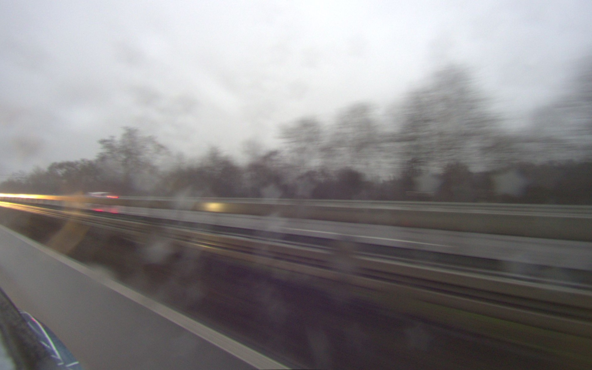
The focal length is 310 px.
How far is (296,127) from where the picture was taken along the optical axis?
26.0 meters

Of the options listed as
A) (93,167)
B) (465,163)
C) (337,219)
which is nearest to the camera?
(337,219)

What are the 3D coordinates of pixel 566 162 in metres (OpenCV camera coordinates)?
(16.39, -1.27, 18.35)

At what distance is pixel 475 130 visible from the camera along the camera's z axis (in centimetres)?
2017

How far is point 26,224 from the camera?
12.8 metres

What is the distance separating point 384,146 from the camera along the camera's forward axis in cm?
2123

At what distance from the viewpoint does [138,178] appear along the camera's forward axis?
47.2 m

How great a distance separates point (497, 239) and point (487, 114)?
21.8 metres

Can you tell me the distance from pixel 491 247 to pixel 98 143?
180 ft

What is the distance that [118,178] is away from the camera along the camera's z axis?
5222 centimetres

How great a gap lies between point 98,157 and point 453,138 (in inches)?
1866

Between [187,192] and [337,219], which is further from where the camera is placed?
[187,192]

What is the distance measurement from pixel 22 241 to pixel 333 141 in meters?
20.0

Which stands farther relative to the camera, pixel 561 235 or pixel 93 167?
pixel 93 167

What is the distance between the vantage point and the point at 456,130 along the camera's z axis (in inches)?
886

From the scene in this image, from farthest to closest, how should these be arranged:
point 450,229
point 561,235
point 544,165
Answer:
point 544,165 > point 450,229 > point 561,235

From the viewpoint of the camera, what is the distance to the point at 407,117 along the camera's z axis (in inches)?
861

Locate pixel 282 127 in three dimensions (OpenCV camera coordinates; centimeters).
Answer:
(-72, -466, 2615)

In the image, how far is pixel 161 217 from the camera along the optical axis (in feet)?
25.4

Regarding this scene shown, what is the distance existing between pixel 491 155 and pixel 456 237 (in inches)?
726

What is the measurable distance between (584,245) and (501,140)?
1820 centimetres

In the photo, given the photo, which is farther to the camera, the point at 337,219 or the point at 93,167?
the point at 93,167

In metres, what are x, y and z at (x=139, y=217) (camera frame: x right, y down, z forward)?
(-4.27, 0.93, 8.65)
